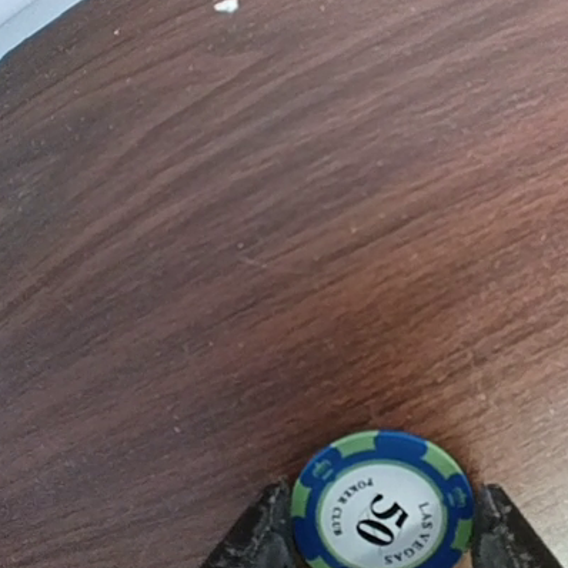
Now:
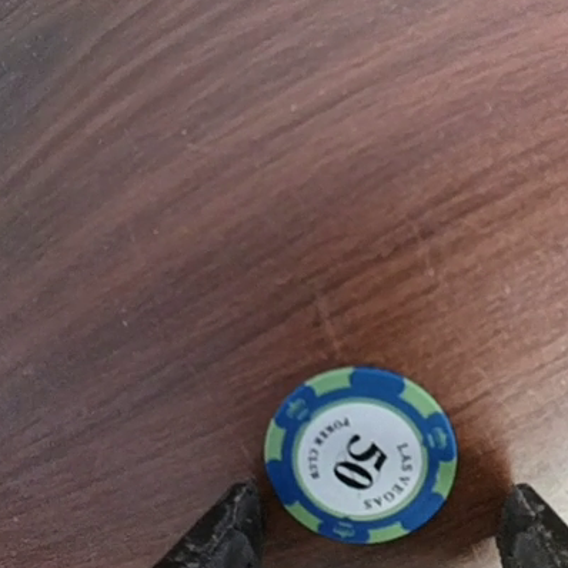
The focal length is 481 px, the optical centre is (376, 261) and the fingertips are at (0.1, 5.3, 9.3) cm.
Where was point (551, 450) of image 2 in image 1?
out of view
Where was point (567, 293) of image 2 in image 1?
out of view
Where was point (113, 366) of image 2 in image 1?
[163, 468]
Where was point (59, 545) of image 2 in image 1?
out of view
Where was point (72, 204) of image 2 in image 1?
[120, 305]
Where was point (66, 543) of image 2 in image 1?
out of view
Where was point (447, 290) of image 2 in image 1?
[496, 413]
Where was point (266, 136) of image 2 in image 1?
[325, 258]
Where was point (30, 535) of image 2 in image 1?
out of view
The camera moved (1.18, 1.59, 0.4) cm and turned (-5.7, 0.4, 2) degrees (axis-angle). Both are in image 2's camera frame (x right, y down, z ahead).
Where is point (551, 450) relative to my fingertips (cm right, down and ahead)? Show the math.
In image 1: out of view, so can't triangulate
Depth by eye ≈ 9.6 cm
Right of the camera ≈ 3.8 cm
Down from the camera ≈ 4.2 cm
Offset = (right, down, depth) − fingertips = (3.8, 4.2, 9.6) − (0.1, 5.3, 9.3) = (3.7, -1.1, 0.3) cm
Would the fingertips close on that exact spot? maybe
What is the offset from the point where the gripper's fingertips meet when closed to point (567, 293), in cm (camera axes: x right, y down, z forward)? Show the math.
In image 1: out of view, so can't triangulate
Depth by eye ≈ 9.7 cm
Right of the camera ≈ 4.0 cm
Down from the camera ≈ 0.7 cm
Offset = (right, down, depth) − fingertips = (4.0, 0.7, 9.7) − (0.1, 5.3, 9.3) = (3.9, -4.6, 0.4) cm
Would the fingertips close on that exact spot? no
